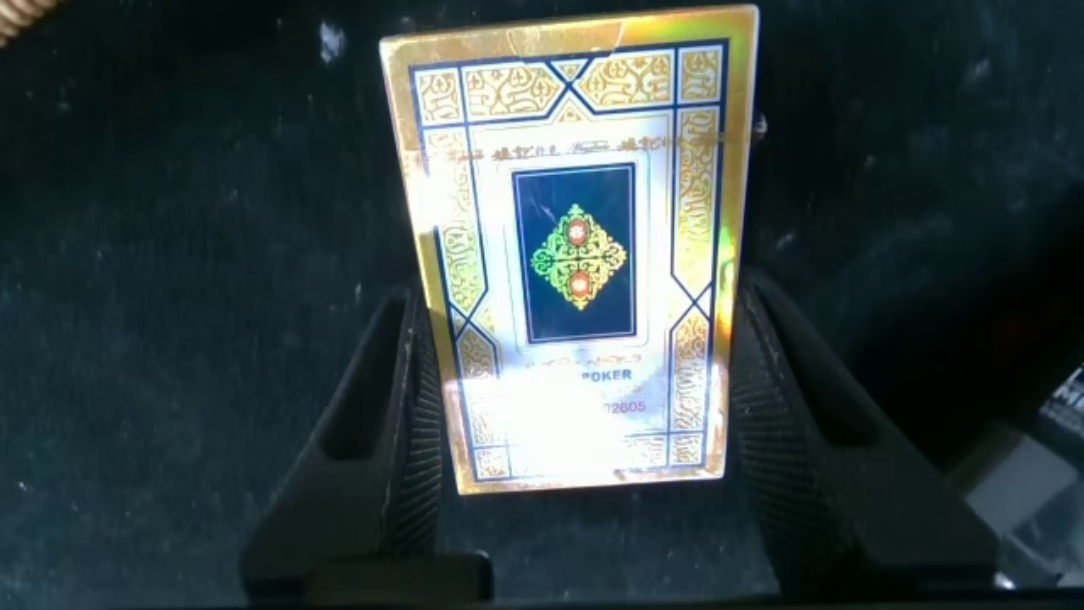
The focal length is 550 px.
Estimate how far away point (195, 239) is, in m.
0.116
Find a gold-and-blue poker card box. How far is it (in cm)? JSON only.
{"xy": [569, 119], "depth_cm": 9.4}
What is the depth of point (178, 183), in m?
0.111
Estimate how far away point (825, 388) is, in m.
0.088
